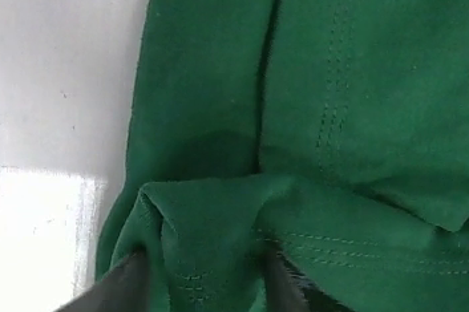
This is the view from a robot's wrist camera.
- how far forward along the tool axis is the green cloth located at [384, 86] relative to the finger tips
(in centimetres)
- about 3.4 centimeters
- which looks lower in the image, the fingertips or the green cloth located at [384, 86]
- the fingertips
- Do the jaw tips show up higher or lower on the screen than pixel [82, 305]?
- higher
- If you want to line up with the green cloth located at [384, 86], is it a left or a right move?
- right
